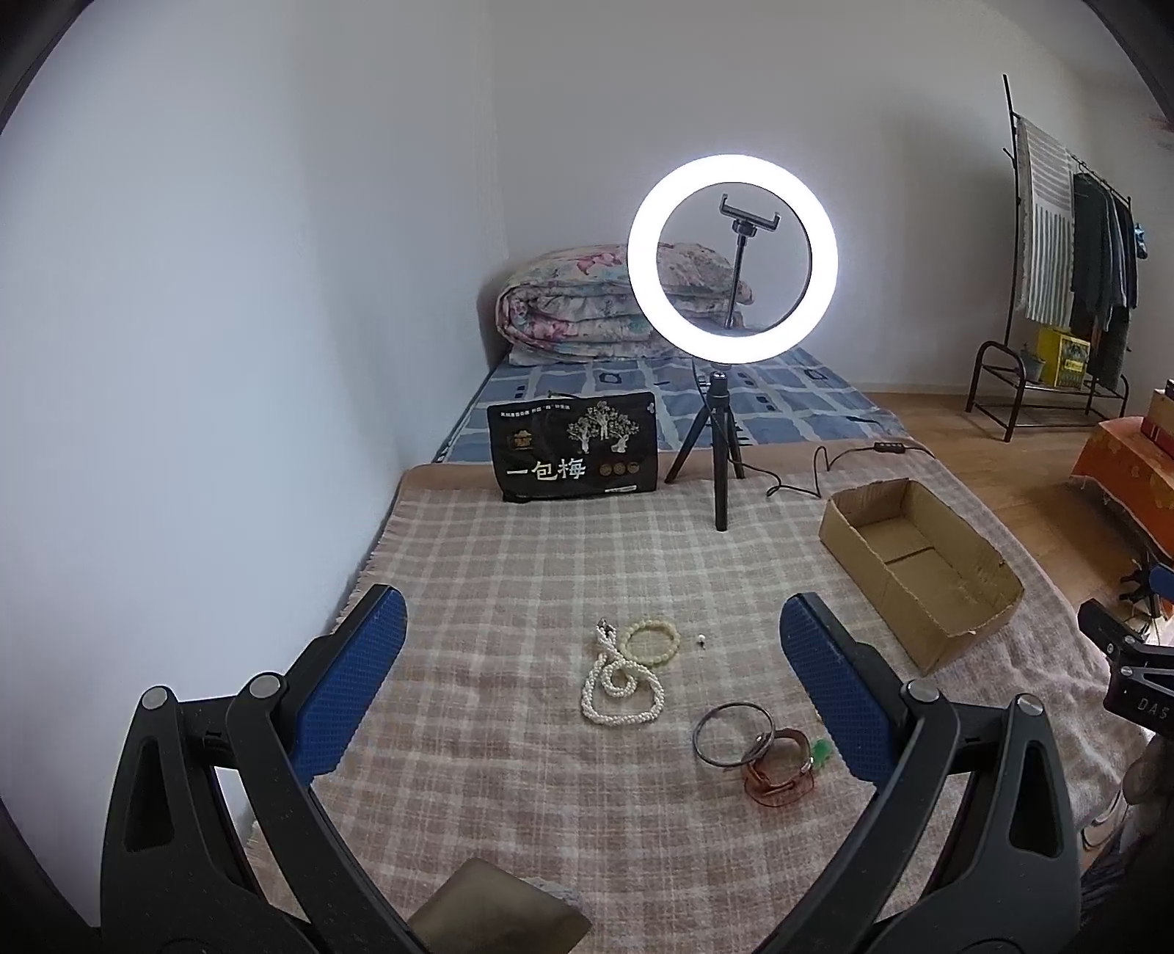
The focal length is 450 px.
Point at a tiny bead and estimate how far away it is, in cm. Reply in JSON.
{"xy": [703, 641], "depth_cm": 42.2}
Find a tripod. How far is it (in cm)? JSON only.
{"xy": [723, 470], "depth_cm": 58.7}
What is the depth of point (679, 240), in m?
1.566
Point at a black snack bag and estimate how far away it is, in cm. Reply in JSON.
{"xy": [573, 448], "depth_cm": 63.8}
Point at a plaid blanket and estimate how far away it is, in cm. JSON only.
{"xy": [514, 558], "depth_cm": 55.3}
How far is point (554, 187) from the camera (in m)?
1.466
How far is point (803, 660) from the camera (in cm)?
9.4
